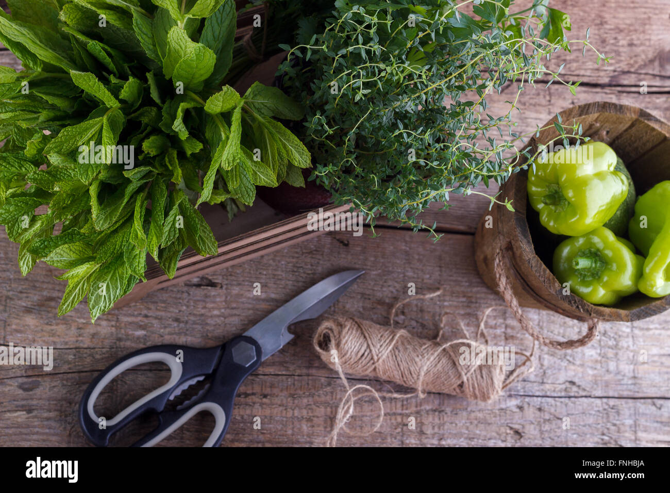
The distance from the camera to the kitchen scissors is 43.8 cm.
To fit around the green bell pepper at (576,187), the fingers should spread 5.5 cm.
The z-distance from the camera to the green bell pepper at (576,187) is 39.7 cm.
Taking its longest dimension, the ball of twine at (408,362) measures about 13.9 cm.
